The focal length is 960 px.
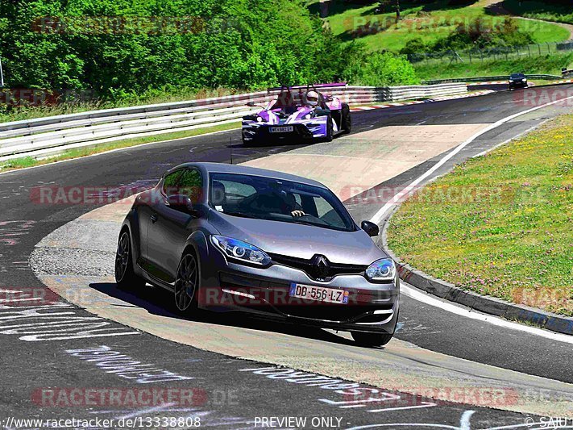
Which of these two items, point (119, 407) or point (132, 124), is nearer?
point (119, 407)

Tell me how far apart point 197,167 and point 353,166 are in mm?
13916

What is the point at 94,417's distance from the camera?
5.26 metres

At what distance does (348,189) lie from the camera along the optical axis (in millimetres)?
21500

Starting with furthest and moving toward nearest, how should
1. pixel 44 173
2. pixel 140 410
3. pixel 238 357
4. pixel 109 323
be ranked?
pixel 44 173 > pixel 109 323 > pixel 238 357 > pixel 140 410

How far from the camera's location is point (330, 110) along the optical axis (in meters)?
28.6

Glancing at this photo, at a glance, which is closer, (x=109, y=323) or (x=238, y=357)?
(x=238, y=357)

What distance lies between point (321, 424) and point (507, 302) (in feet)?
20.4

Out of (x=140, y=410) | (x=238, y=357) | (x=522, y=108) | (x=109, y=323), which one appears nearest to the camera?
(x=140, y=410)

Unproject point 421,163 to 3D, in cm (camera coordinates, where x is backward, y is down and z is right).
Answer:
(-2510, -135, 355)

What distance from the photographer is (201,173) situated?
10.1 m

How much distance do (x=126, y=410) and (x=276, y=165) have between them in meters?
19.0

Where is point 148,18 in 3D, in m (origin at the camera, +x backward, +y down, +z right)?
(-41.76, -8.51, -5.98)

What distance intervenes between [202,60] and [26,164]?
2211 centimetres

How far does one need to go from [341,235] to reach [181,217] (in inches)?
63.4

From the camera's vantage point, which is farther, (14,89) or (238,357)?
(14,89)

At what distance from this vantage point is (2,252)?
43.0ft

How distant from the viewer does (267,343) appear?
25.9 feet

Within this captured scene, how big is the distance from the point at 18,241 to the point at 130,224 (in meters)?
3.96

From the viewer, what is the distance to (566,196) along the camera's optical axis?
17937 mm

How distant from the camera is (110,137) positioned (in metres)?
29.5

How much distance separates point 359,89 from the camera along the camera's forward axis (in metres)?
46.8

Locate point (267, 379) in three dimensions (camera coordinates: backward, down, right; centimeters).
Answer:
(-636, 109, -12)
